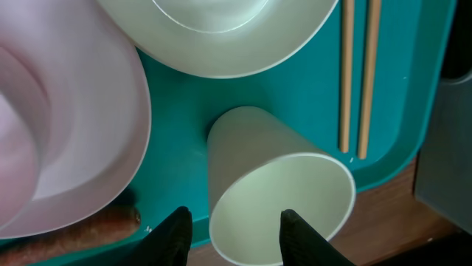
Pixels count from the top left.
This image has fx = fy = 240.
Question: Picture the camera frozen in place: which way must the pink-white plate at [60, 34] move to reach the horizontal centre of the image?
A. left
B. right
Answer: B.

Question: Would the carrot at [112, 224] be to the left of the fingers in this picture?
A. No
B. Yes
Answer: B.

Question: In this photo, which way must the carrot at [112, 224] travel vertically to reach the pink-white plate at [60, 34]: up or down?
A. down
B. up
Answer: B.

